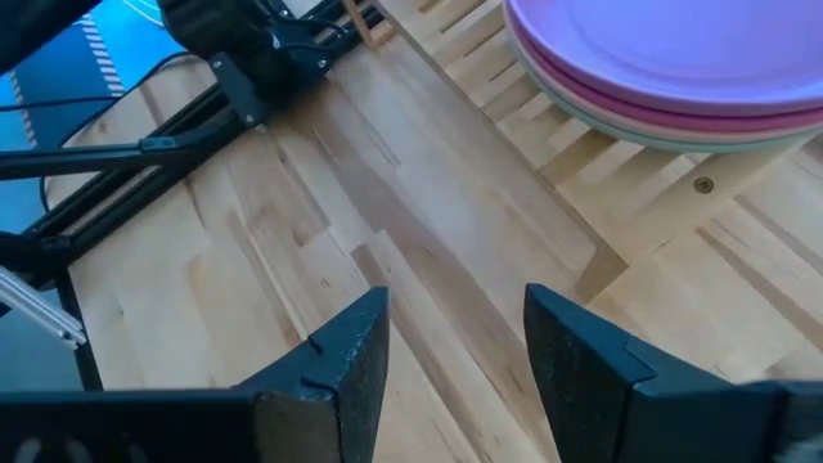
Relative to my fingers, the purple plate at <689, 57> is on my right.
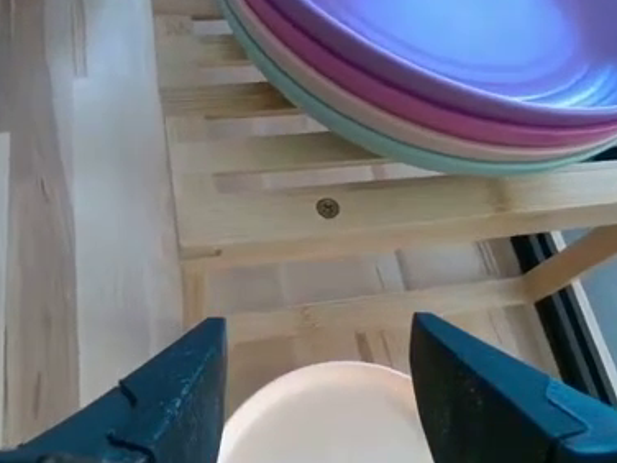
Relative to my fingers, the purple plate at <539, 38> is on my right.
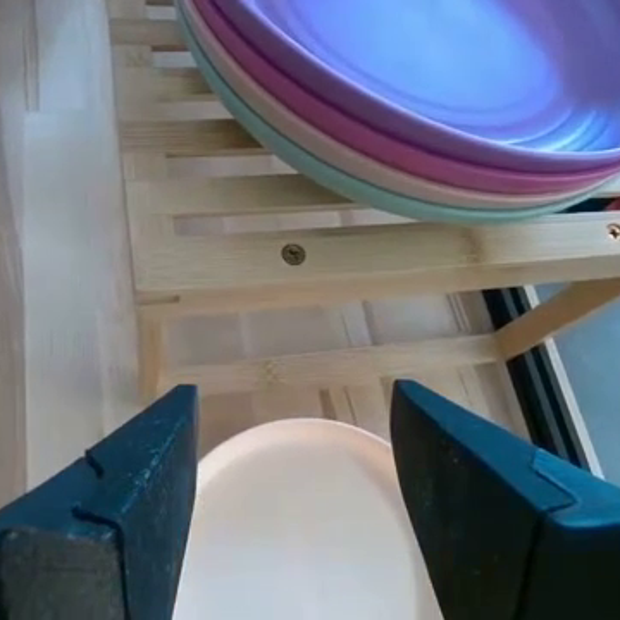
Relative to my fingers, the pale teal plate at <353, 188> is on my right.
